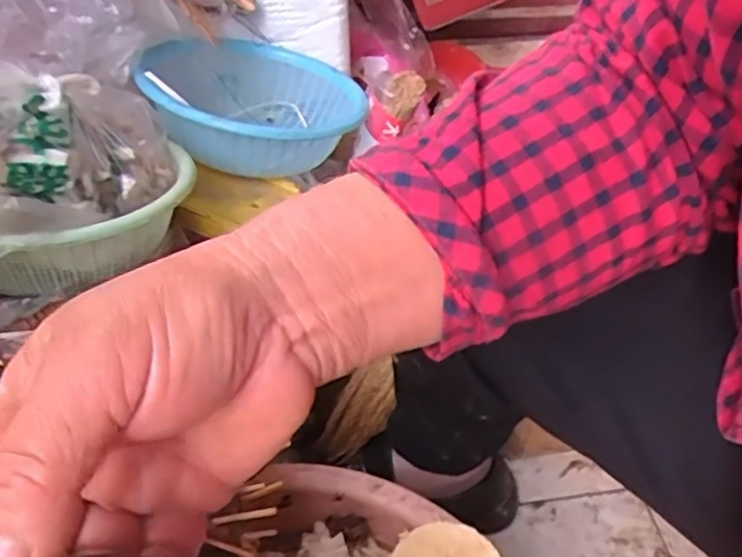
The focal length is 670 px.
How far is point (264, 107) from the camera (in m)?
0.660
